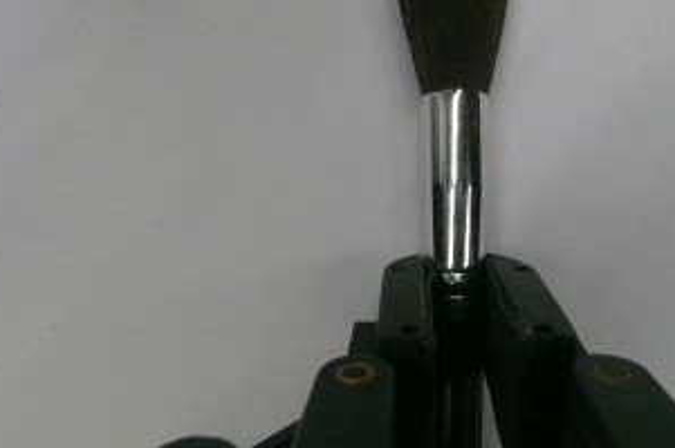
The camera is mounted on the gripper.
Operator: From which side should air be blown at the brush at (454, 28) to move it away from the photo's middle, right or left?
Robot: Left.
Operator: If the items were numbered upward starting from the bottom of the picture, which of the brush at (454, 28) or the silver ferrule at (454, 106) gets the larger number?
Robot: The brush.
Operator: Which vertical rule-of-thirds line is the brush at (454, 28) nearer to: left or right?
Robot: Right.
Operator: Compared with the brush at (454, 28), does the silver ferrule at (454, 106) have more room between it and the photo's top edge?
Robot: Yes.
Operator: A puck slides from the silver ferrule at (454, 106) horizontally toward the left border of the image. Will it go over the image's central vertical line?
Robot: Yes.
